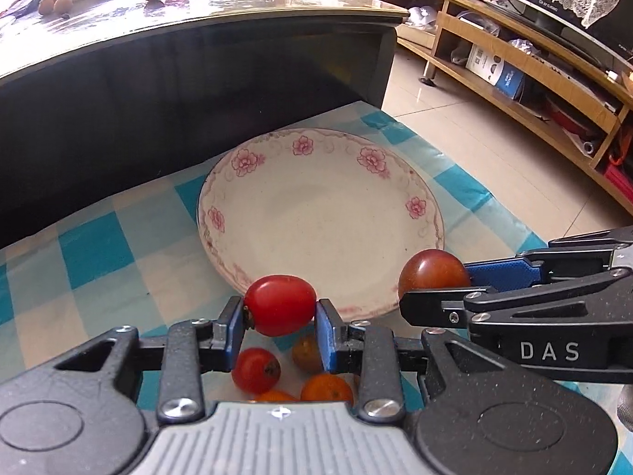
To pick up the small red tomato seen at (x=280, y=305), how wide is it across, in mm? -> 29
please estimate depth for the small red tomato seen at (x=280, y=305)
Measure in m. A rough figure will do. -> 0.14
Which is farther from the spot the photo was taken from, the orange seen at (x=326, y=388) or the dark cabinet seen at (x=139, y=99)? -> dark cabinet
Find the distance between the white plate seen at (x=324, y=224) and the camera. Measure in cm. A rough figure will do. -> 27
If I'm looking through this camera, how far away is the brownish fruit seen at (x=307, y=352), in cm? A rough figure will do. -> 19
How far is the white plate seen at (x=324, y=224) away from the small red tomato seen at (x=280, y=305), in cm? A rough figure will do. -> 13
